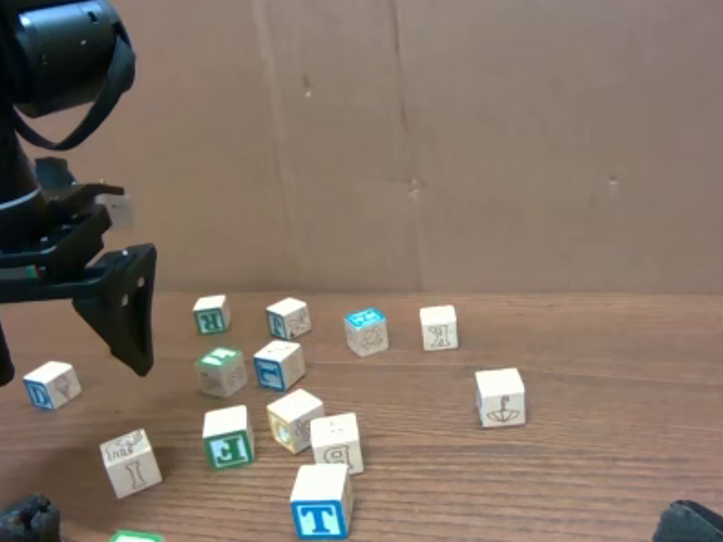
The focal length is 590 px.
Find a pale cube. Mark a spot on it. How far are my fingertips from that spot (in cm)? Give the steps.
Where the fingertips would meet: pixel (371, 529), depth ≈ 9.5 cm
Pale cube: pixel (52, 380), depth ≈ 51.2 cm
Ahead = object depth − fingertip depth = 51.2 − 9.5 = 41.7 cm
Right of the fingertips ≈ -27.8 cm
Down from the fingertips ≈ 2.5 cm
Distance = √(ahead² + right² + down²) = √(41.7² + (-27.8)² + 2.5²) = 50.2 cm
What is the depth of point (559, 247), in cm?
58.1
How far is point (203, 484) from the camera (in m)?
0.40
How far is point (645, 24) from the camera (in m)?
0.48
